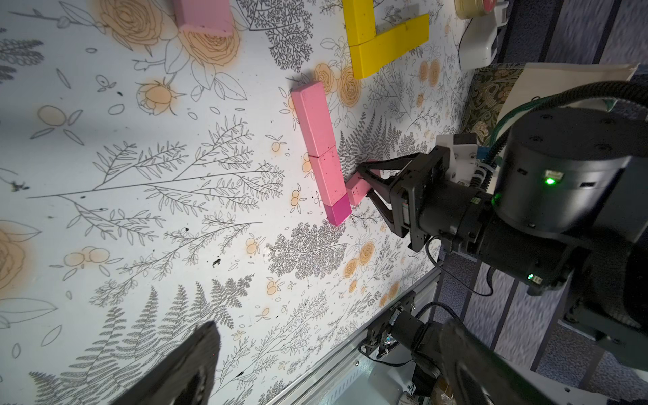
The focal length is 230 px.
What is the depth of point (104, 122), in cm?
12.9
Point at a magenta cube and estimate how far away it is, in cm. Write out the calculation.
Position in the image: (339, 213)
Edge pixels: (327, 217), (350, 205)
Apparent span = sqrt((350 - 327)^2 + (217 - 205)^2) = 26 px
Physical span ≈ 3.2 cm
Distance = focal length * physical span / apparent span = 230 * 3.2 / 26 = 28.3 cm
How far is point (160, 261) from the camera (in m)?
0.167
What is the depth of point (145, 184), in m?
0.149
